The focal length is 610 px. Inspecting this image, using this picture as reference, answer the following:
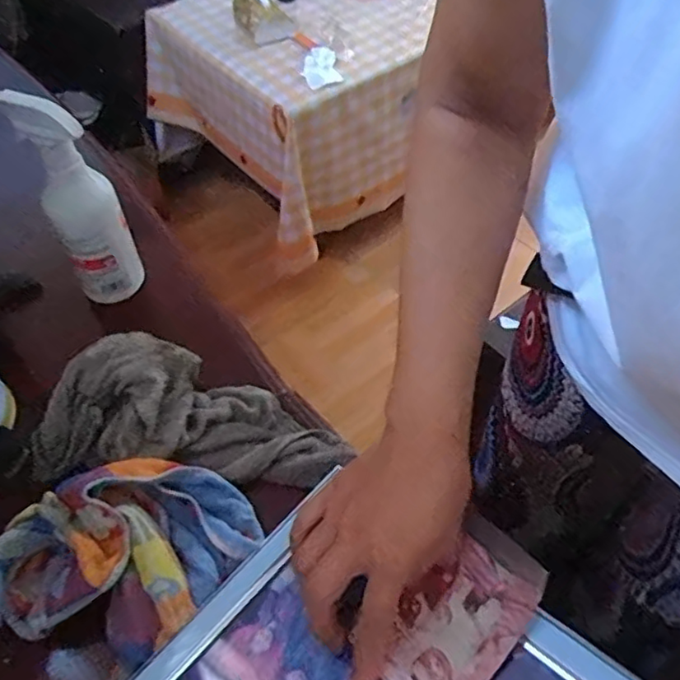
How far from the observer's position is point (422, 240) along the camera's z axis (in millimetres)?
405

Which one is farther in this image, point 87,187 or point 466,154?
point 87,187

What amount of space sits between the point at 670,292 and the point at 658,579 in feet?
1.351

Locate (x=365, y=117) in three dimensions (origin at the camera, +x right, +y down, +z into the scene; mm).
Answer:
(57, -503, 1364)

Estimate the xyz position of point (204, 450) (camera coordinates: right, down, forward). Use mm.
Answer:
(-120, 98, 547)

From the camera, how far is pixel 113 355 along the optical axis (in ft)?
1.796

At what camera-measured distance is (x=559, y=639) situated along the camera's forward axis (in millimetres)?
393

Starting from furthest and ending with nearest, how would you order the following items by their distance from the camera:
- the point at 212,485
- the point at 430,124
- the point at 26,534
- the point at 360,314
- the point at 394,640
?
the point at 360,314
the point at 212,485
the point at 26,534
the point at 394,640
the point at 430,124

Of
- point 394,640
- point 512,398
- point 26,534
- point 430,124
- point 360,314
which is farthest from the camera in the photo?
point 360,314

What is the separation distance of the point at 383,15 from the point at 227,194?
1.886ft

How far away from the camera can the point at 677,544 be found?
516 mm

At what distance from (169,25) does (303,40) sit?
35.1 cm

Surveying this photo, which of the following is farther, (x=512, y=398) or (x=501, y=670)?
(x=512, y=398)

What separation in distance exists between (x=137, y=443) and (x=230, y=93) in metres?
0.980

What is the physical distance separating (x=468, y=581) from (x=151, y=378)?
30.6 centimetres

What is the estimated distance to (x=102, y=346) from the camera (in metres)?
0.552

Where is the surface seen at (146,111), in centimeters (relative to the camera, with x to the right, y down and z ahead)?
(-49.1, -57.9, 153.2)

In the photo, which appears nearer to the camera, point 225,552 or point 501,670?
point 501,670

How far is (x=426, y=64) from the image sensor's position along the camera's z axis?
0.366 meters

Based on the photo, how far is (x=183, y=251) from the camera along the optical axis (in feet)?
5.088

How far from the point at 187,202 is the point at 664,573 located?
4.451ft

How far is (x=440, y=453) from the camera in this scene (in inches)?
15.56

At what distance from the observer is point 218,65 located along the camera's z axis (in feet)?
4.252
